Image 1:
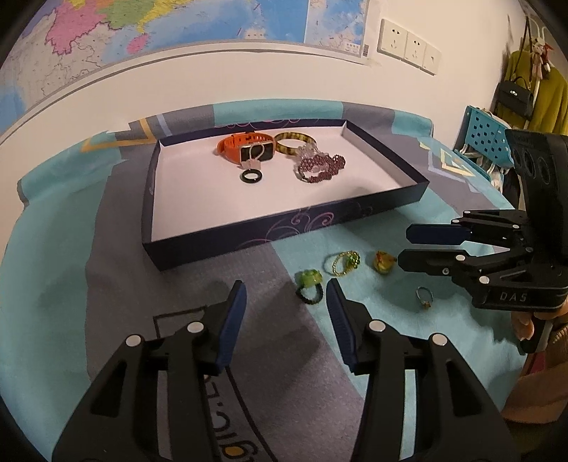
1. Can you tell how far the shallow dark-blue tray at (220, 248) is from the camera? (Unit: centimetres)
15.7 cm
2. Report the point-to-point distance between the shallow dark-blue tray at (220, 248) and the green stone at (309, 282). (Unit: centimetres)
7.0 cm
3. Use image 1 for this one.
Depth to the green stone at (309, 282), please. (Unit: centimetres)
14.9 cm
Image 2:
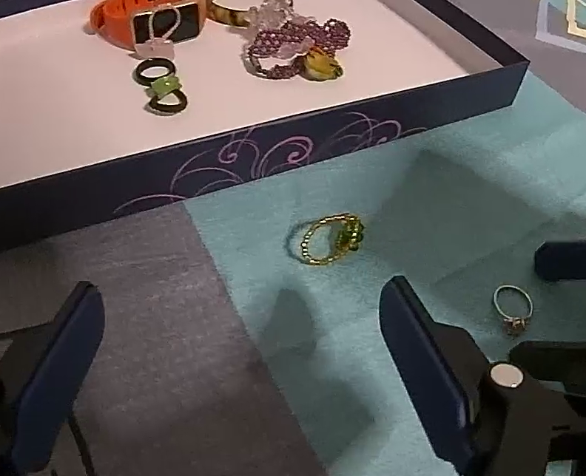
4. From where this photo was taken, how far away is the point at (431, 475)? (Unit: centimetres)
12.5 cm
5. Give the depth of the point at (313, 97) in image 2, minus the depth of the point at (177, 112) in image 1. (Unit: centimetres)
-5.4 cm
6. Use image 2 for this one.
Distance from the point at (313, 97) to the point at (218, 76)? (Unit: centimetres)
5.3 cm
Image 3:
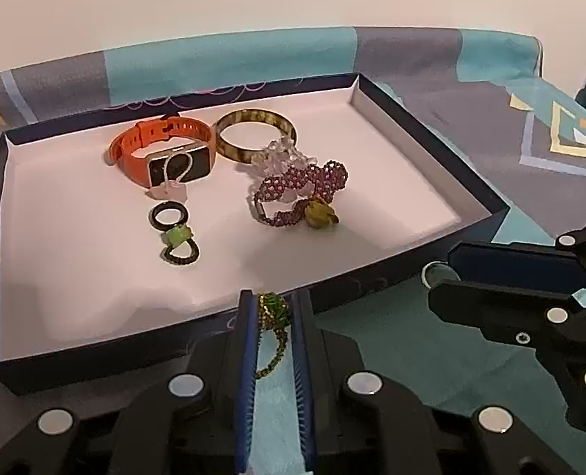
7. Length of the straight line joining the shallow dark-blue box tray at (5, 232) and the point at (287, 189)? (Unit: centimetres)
18.1 cm
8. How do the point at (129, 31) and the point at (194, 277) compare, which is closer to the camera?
the point at (194, 277)
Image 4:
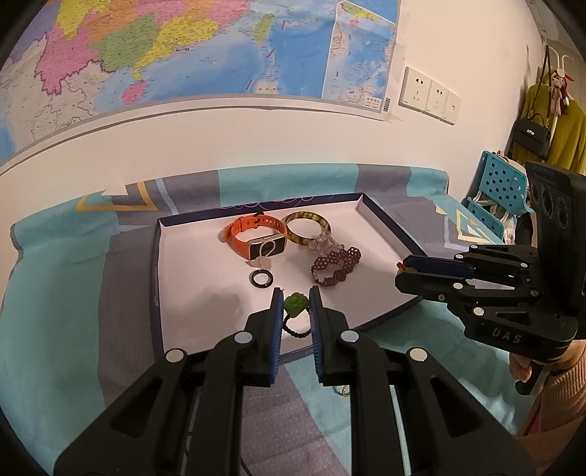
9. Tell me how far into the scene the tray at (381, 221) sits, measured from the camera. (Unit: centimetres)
31.4 cm
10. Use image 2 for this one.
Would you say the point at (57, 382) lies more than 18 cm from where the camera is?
no
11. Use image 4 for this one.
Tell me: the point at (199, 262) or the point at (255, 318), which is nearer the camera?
the point at (255, 318)
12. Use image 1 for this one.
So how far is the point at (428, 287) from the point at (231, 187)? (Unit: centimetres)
21.4 cm
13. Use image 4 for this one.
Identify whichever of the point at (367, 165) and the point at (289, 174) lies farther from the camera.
the point at (367, 165)
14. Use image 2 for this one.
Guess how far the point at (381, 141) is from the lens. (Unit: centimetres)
21.0 cm
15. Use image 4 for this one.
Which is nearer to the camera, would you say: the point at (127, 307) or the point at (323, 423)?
the point at (323, 423)
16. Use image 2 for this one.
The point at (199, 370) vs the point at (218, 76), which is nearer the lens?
the point at (199, 370)
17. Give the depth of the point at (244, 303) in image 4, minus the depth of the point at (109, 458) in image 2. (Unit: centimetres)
8.5 cm
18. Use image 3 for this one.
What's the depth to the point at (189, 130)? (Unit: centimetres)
30.2 cm
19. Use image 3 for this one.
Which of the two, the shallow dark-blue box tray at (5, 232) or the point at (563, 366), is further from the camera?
the shallow dark-blue box tray at (5, 232)
